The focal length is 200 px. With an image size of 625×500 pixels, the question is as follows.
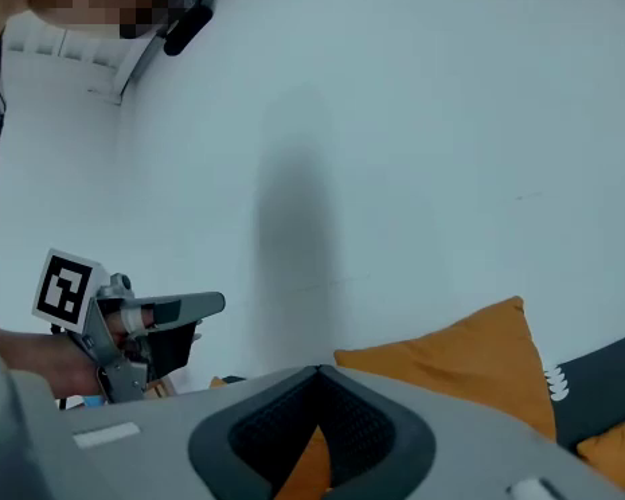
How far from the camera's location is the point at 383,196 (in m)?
0.39

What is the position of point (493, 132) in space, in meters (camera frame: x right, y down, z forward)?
(0.333, -0.231, 0.275)

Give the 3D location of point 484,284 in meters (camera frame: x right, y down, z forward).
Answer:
(0.324, 0.059, 0.307)

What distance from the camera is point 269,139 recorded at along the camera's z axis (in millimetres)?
511

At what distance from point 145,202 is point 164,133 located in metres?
0.36

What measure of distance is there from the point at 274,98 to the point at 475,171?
0.52 meters

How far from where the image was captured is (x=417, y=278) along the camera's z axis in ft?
1.21

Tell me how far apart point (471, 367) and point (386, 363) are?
5.79 inches

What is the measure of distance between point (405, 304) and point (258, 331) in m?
0.43

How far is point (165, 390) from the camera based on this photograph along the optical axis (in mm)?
770

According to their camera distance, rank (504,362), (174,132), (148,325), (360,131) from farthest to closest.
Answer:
(174,132)
(360,131)
(504,362)
(148,325)

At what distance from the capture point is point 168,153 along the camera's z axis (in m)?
0.78

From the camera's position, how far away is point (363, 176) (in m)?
0.41

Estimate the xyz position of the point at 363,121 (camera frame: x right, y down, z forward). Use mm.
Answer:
(105, -277, 395)

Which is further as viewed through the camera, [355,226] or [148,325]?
[355,226]

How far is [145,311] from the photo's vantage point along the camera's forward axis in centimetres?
16.2

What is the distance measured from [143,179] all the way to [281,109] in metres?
0.95

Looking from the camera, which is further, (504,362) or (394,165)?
(394,165)

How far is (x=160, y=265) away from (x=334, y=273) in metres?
0.89

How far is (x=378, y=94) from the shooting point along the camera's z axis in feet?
1.22

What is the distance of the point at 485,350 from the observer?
0.24m

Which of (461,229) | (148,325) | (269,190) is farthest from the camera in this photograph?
(269,190)

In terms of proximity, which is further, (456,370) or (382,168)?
(382,168)
